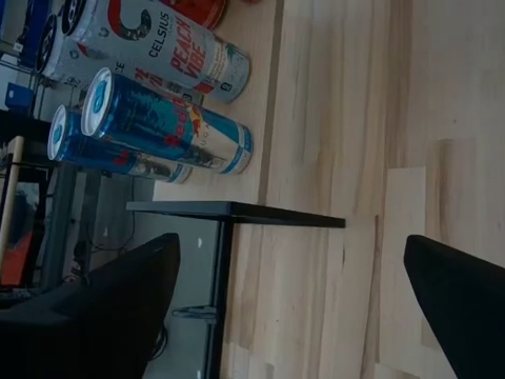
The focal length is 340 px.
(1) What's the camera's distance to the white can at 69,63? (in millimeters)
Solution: The white can at 69,63 has a depth from the camera of 289mm.
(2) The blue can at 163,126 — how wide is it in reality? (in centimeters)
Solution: Edge to edge, the blue can at 163,126 spans 4.6cm.
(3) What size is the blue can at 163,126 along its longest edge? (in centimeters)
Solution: The estimated length of the blue can at 163,126 is 13.8cm.
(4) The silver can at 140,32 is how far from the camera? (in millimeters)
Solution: Seen from the camera, the silver can at 140,32 lies at a depth of 252mm.
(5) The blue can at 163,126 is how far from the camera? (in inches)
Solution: The camera is separated from the blue can at 163,126 by 9.9in.
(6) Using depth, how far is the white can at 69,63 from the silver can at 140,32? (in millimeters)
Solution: A straight line from the white can at 69,63 to the silver can at 140,32 would be 84mm long.
